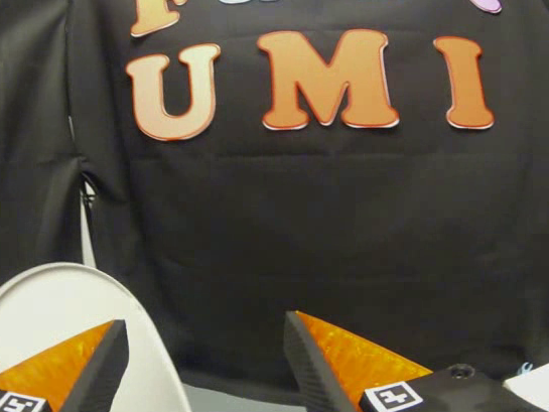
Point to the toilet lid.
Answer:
[53,313]

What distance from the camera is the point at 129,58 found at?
100.2 centimetres

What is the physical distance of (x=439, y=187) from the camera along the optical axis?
0.88m

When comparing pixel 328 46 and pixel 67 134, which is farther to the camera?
pixel 67 134

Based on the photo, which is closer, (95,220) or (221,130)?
(221,130)

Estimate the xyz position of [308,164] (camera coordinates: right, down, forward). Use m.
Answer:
(0.101, -0.134, 0.939)

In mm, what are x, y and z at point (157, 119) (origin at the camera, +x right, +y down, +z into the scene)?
(-384, -336, 1022)

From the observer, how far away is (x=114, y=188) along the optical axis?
1.13m

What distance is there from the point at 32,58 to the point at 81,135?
0.40 metres

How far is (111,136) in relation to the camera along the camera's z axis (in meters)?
1.10

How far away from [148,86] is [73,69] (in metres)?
0.36

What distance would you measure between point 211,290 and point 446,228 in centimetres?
80.4

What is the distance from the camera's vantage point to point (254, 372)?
1.15 metres

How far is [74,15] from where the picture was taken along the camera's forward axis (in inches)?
37.21

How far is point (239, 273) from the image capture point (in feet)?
3.47

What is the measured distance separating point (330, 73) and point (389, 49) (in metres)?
0.21

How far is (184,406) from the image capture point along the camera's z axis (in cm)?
55.4
